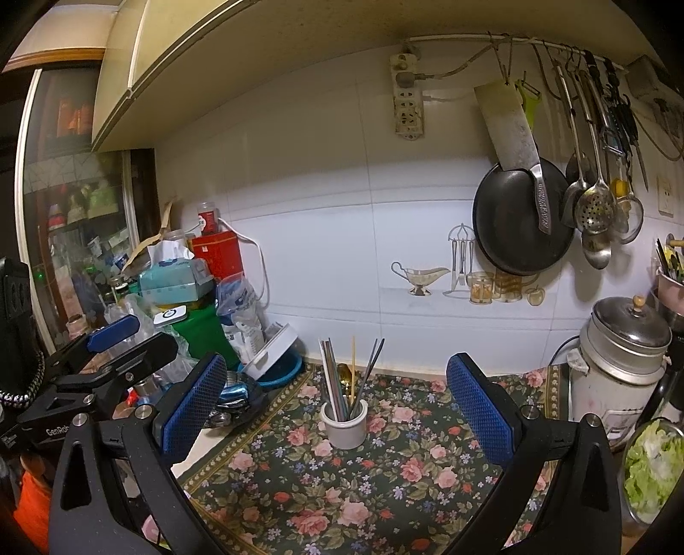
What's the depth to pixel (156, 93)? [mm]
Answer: Approx. 405 mm
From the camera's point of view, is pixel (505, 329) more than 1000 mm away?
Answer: Nope
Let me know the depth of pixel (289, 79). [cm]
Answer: Approx. 52.8 cm
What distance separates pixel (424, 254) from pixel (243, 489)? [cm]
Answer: Approx. 62.4 cm
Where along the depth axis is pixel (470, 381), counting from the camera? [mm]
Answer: Approx. 87 mm
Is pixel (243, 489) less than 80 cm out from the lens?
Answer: Yep
